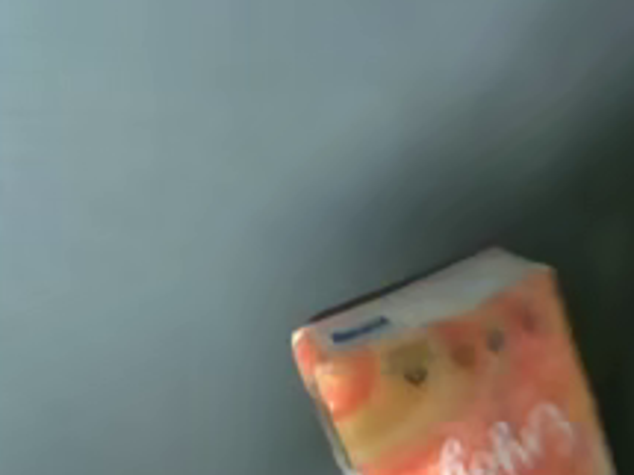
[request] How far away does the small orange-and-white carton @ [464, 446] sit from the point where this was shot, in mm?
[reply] Estimated at 183 mm.
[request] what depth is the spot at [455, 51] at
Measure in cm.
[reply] That's 19.3 cm.
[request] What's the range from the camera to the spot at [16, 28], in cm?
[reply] About 17.9 cm from the camera.
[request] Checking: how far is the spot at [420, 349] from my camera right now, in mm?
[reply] Around 179 mm.
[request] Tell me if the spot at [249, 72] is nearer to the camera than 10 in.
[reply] yes
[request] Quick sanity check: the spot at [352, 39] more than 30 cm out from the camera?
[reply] no
